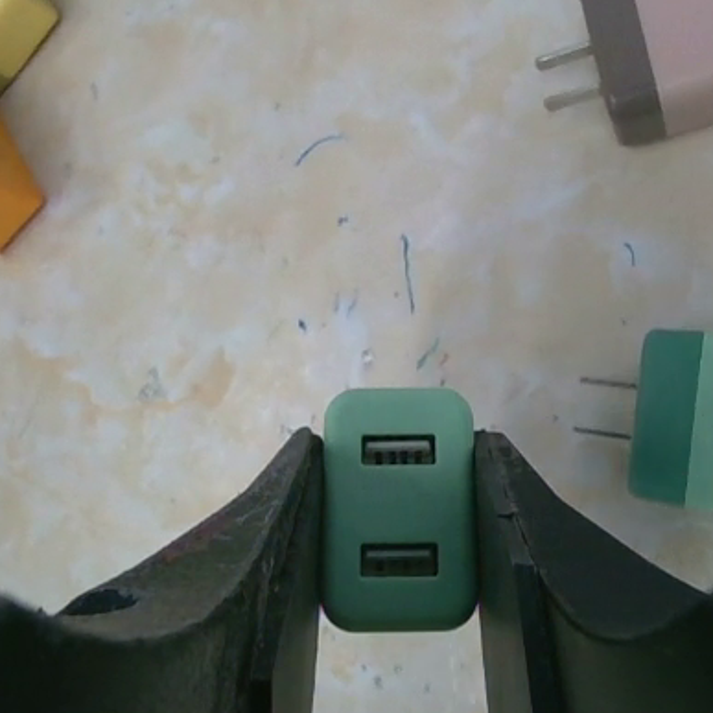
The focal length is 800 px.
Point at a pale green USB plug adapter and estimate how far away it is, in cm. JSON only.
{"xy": [400, 577], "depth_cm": 12.9}
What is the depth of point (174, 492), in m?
0.265
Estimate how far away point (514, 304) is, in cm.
23.0
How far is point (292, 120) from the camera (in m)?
0.266
